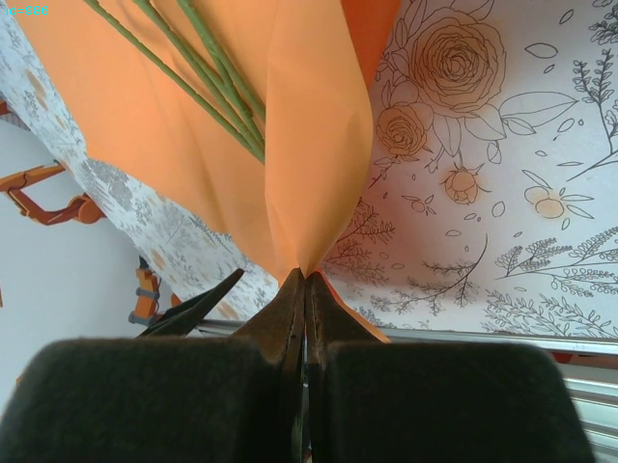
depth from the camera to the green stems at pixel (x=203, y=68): Approximately 23.2 cm
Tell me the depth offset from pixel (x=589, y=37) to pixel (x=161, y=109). Approximately 19.4 cm
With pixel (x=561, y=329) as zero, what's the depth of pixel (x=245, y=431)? Approximately -16.0 cm
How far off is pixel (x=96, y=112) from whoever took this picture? Approximately 42.3 cm
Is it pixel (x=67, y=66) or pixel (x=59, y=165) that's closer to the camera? Pixel (x=67, y=66)
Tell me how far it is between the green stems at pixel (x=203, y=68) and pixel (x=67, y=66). Approximately 25.8 cm
